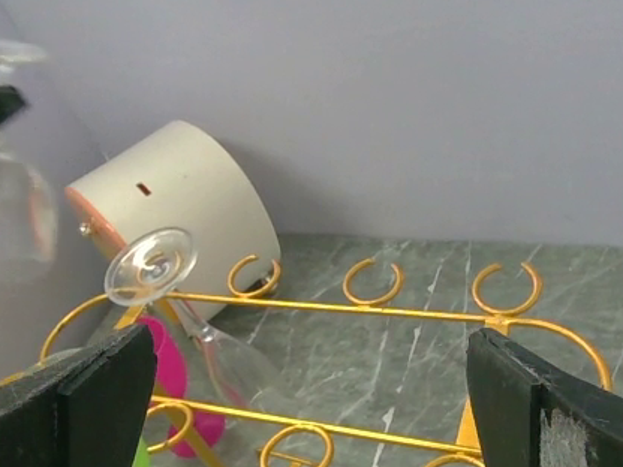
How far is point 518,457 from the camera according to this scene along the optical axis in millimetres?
108

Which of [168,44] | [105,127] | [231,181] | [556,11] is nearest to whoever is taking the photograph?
[556,11]

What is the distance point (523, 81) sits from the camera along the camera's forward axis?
24.64 inches

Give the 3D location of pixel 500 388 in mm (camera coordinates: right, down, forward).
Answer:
(40, 32, 120)

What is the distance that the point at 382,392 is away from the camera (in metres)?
0.667

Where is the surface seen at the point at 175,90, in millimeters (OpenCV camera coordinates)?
(-185, -195, 826)

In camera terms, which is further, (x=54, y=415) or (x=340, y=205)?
(x=340, y=205)

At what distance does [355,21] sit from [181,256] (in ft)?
1.254

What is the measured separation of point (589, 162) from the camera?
0.660 meters

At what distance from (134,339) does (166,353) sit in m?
0.497

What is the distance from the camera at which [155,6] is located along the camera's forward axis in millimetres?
742

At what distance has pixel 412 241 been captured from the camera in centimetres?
84.3

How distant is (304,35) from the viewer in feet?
2.263

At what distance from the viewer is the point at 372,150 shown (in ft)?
2.524

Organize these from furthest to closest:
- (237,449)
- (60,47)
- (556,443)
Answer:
(60,47) → (237,449) → (556,443)

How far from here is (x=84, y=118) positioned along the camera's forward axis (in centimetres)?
93.8

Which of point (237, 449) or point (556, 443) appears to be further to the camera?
point (237, 449)

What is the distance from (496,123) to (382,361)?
12.13 inches

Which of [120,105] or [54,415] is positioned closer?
[54,415]

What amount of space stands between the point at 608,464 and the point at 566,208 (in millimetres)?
700

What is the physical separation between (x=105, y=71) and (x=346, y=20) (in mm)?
379

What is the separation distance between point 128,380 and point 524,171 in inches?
25.76

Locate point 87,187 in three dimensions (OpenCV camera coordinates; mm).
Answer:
(-264, -53, 707)
